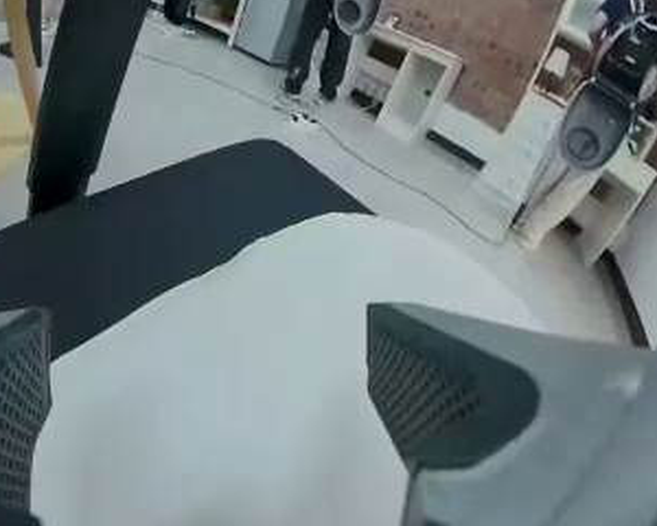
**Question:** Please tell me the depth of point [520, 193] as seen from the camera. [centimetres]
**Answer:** 214.2 cm from the camera.

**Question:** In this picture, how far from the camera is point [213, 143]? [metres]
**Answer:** Depth: 1.295 m.

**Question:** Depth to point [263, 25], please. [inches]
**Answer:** Looks like 98.5 in.

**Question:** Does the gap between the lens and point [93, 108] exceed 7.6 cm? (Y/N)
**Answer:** Y.

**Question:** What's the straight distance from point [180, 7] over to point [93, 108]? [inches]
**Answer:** approx 128.1 in

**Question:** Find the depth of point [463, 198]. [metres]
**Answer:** Estimated at 2.109 m.

